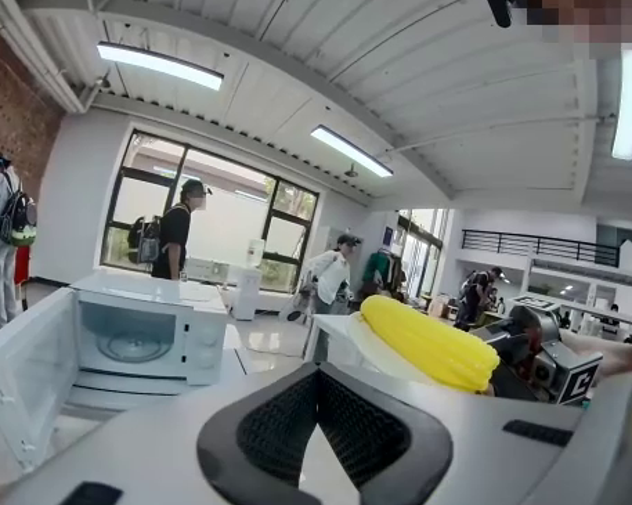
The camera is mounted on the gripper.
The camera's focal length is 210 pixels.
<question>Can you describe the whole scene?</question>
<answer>The view is from a gripper with dark, textured jaws, with an open, empty white microwave on the left and a yellow corn-shaped object on the right. Behind them, several people stand or move around a bright room with large windows and a white ceiling. A railing runs along an upper level on the right.</answer>
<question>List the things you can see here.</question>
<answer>Gripper jaws, microwave, yellow corn, people, backpacks, windows, ceiling lights, railing</answer>
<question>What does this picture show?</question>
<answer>A gripper camera looks out over a bright indoor workspace with an open white microwave, a yellow corn-shaped object and several people in the background.</answer>
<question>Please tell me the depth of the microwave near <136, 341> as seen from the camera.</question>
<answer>54 cm</answer>
